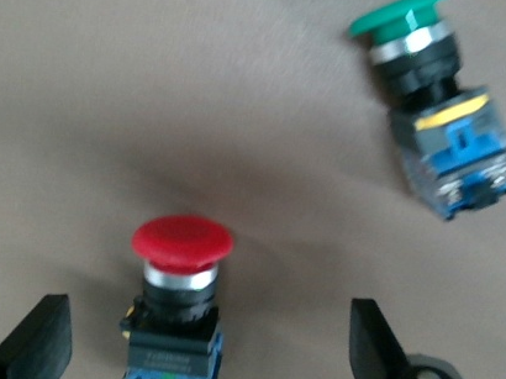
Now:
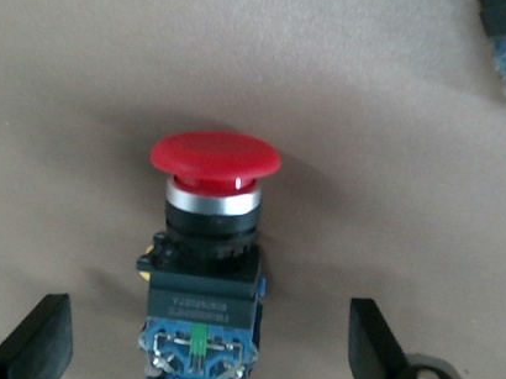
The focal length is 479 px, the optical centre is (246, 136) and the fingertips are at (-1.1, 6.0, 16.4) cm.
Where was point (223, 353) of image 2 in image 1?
out of view
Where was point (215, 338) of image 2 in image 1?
out of view
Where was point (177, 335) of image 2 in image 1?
out of view
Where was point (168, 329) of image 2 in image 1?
[143, 377]
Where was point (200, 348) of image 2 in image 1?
out of view
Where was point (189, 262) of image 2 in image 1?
[160, 324]
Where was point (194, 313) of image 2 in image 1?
[164, 365]
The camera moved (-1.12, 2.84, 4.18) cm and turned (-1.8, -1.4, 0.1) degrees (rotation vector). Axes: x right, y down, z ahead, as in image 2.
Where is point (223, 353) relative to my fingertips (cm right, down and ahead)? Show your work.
Match in image 1: out of view, so can't triangulate
Depth by eye ~ 14.6 cm
Right of the camera = (x - centre x) * depth / focal length = (223 - 246) * 14.6 / 479 = -0.7 cm
Down from the camera = (y - centre y) * depth / focal length = (353 - 136) * 14.6 / 479 = 6.6 cm
From the fingertips = (right, down, depth) - fingertips = (-0.7, 6.6, 14.6) - (-1.1, 6.0, 16.4) = (0.4, 0.6, -1.8) cm
Is that point where the fingertips would close? yes
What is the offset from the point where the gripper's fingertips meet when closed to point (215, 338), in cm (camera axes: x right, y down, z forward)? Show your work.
Match in image 1: out of view, so can't triangulate
Depth by eye ~ 14.6 cm
Right of the camera = (x - centre x) * depth / focal length = (215 - 246) * 14.6 / 479 = -0.9 cm
Down from the camera = (y - centre y) * depth / focal length = (338 - 136) * 14.6 / 479 = 6.2 cm
From the fingertips = (right, down, depth) - fingertips = (-0.9, 6.2, 14.6) - (-1.1, 6.0, 16.4) = (0.2, 0.2, -1.8) cm
Is that point where the fingertips would close? yes
